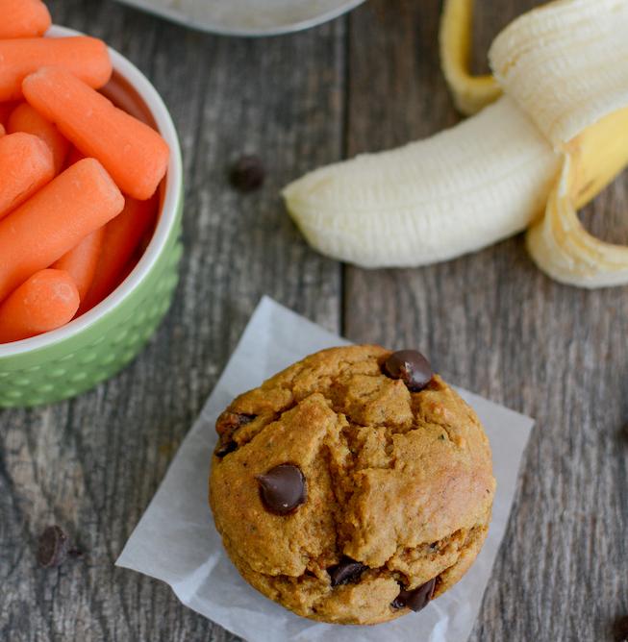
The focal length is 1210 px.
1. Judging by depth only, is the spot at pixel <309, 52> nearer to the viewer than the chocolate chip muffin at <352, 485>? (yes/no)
No
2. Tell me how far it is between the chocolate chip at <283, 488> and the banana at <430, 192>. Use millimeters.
102 mm or so.
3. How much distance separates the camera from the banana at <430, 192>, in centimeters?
It's about 33.8 cm away.
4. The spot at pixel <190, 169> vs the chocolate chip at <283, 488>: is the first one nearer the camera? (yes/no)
No
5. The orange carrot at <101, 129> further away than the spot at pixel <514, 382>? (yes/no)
No
